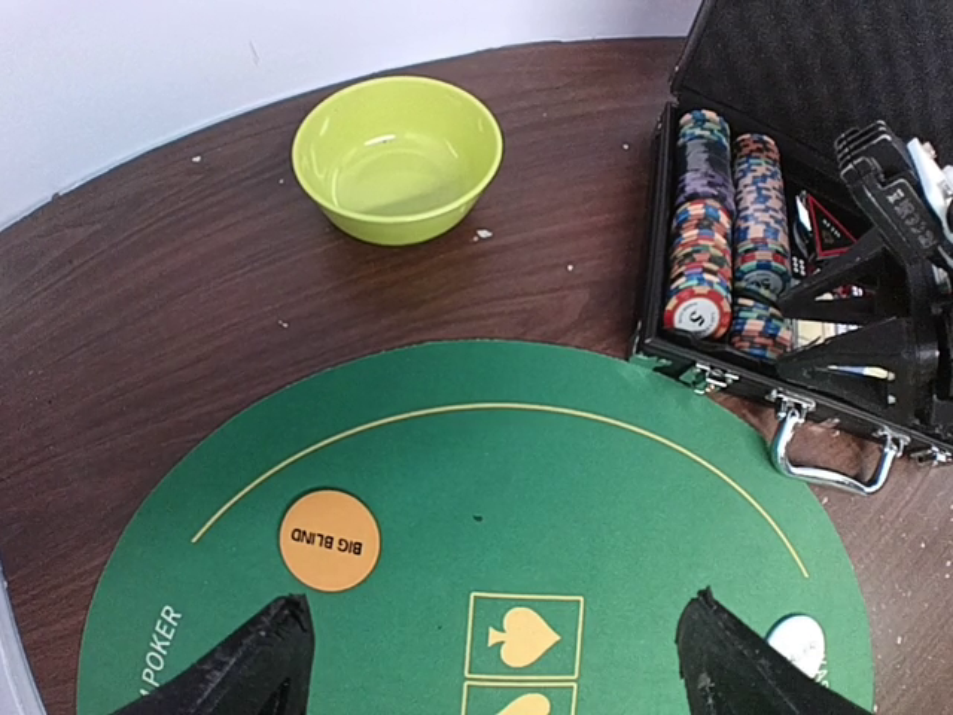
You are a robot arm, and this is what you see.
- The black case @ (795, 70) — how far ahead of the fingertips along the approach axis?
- Approx. 278 millimetres
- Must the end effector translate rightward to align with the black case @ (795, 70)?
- Yep
